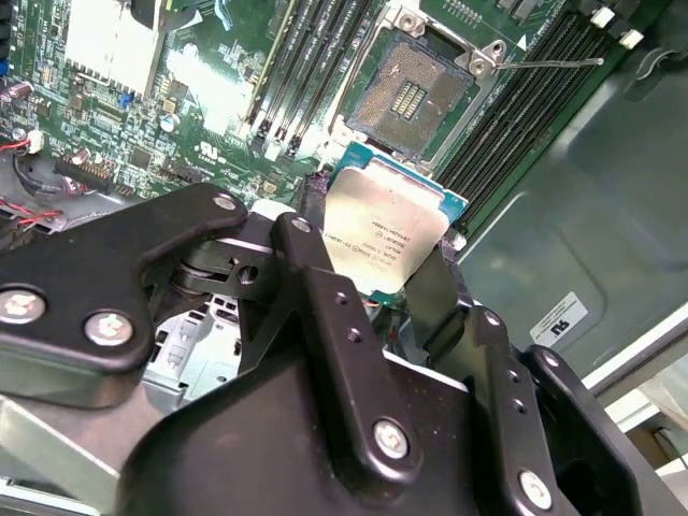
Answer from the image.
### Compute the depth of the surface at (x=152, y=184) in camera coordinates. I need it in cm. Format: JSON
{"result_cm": 28.4}

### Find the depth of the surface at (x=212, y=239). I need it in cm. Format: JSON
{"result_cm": 9.8}

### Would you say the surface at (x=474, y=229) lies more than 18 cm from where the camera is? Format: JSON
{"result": true}

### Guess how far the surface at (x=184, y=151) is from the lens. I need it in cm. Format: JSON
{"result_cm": 27.0}

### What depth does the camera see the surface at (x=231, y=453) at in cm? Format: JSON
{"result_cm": 5.6}

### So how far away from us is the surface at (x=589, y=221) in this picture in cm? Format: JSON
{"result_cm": 21.0}

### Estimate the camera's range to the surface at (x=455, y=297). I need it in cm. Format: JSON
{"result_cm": 12.9}

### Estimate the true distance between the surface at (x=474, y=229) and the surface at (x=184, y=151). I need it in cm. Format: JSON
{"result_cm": 20.1}

